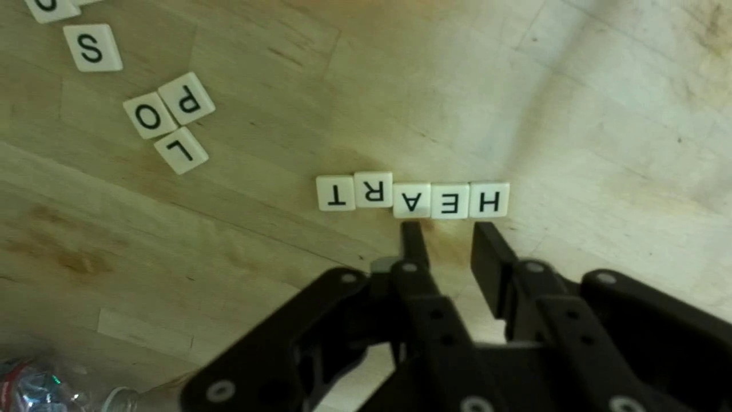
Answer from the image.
The real width of the tile at pixel 90,38 is roughly 20 mm.
The tile at pixel 90,38 sits 177 mm from the camera.
